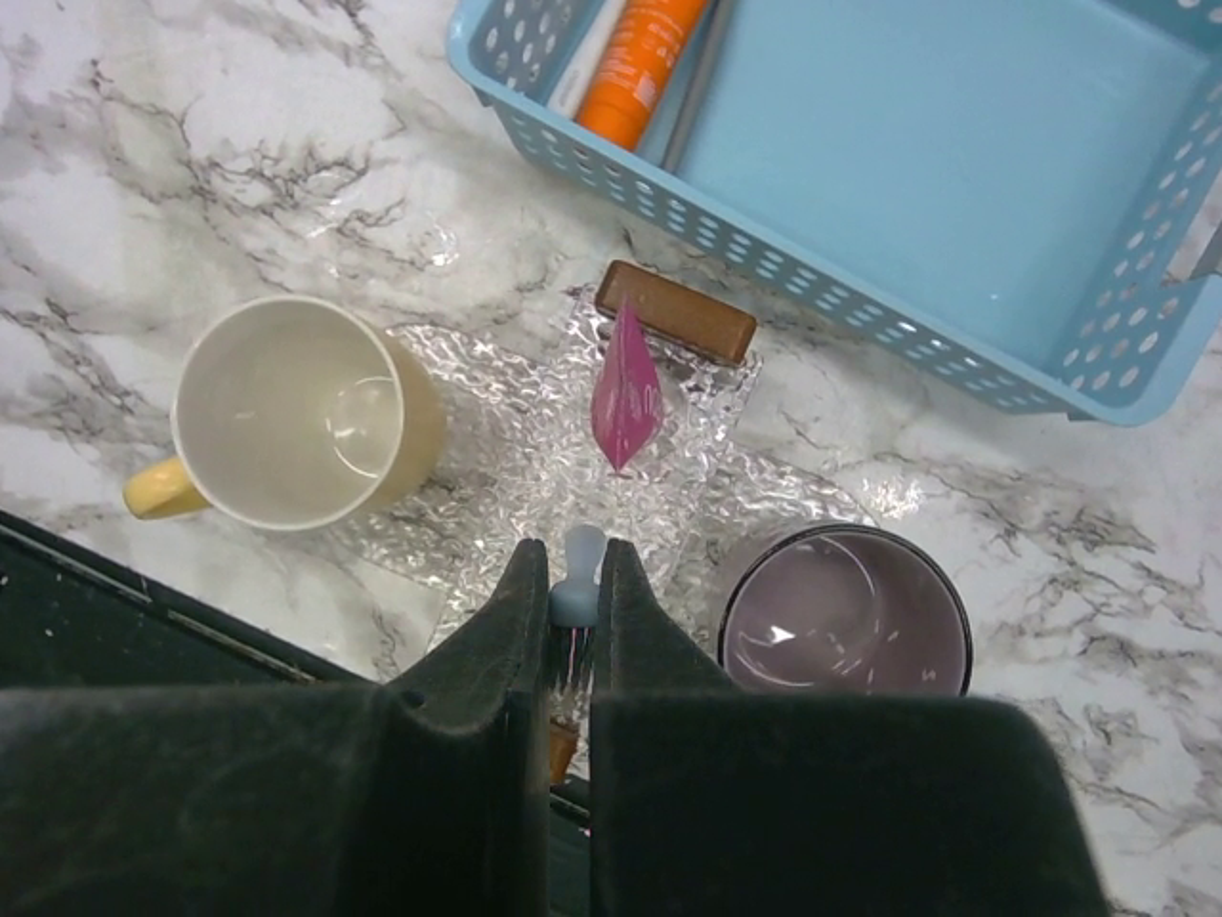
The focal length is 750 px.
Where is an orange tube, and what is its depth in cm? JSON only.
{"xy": [638, 62], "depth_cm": 32.4}
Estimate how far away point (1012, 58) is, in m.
0.347
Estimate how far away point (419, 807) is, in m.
0.047
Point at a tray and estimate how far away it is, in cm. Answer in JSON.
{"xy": [974, 180], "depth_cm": 34.6}
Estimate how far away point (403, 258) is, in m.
0.358
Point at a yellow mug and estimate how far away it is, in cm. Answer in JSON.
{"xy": [308, 419], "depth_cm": 33.3}
